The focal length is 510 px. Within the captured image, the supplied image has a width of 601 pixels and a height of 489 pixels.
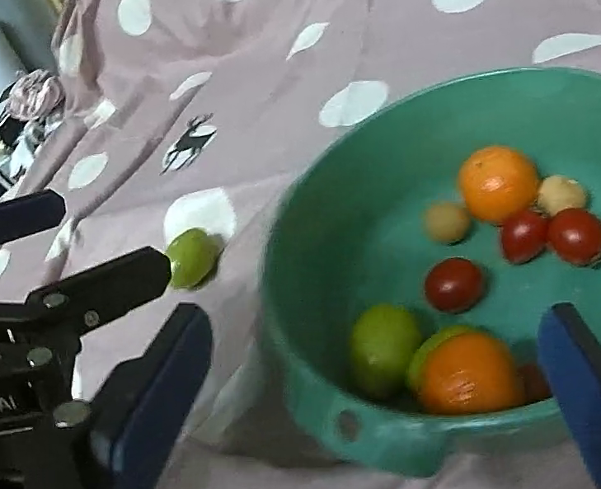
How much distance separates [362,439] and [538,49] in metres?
0.37

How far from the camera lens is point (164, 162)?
0.55m

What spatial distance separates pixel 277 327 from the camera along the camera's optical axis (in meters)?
0.20

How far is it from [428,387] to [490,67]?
0.32m

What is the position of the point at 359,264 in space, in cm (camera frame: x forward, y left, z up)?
(29.3, -3.4, -1.2)

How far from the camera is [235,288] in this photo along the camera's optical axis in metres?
0.36

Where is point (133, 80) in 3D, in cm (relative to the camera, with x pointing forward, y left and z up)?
(75.3, 27.4, 25.2)

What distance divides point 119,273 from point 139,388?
7.9 centimetres

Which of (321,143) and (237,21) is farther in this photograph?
(237,21)

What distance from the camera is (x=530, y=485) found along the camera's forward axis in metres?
0.18

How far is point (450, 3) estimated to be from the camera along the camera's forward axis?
0.49 meters

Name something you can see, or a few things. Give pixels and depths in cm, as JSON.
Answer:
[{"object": "green bowl", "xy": [495, 80], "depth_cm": 25.9}]

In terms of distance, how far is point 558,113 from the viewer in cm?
24.6

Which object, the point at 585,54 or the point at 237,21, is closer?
the point at 585,54

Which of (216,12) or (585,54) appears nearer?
(585,54)

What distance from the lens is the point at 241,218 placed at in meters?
0.39

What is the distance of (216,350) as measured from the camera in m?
0.33

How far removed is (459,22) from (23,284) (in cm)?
55.7
